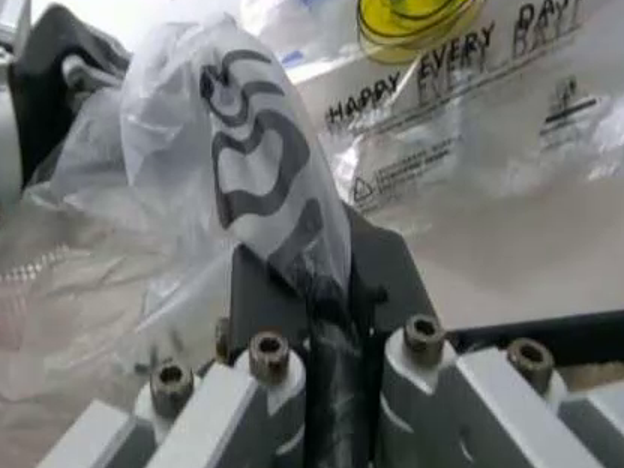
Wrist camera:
- Of point (347, 161) and point (503, 309), which lies nearer to the camera?
- point (347, 161)
- Of point (449, 252) and point (293, 3), which lies nearer to the camera?
- point (293, 3)
- Of point (255, 84) and point (351, 42), which lies nearer to the camera?
- point (255, 84)
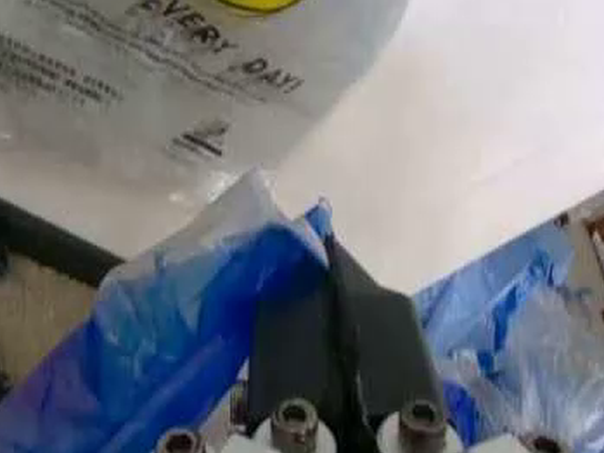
- Of point (367, 244) and point (111, 0), which lies nearer to the camera?
- point (111, 0)
- Of point (599, 260) and point (78, 270), which lies nearer to the camera?
- point (78, 270)
- Of point (314, 80) and point (539, 382), which lies nearer to the camera?
- point (314, 80)
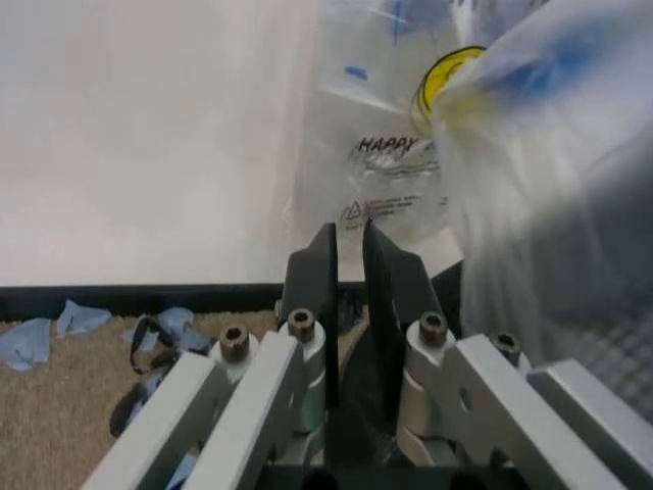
- Of point (362, 142) and point (218, 194), which lies nearer to the camera?
- point (362, 142)
- Of point (15, 310) and point (486, 383), which lies nearer to the camera?
- point (486, 383)
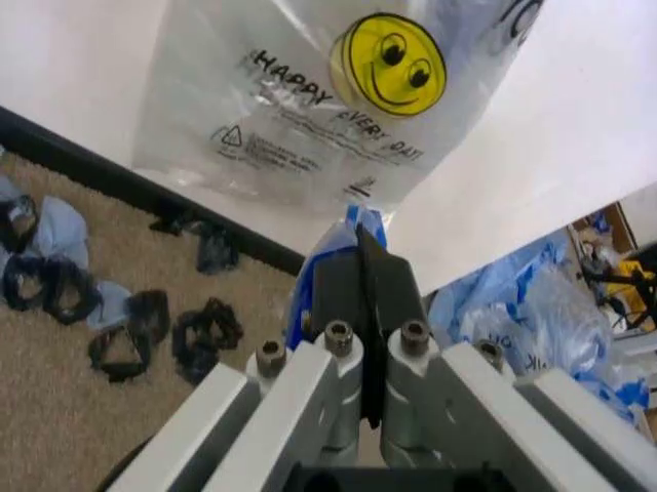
- Of point (263, 44) and point (228, 172), which lies nearer to the camera?
- point (263, 44)
- Of point (109, 212) and point (387, 77), which lies nearer to the camera?
- point (387, 77)
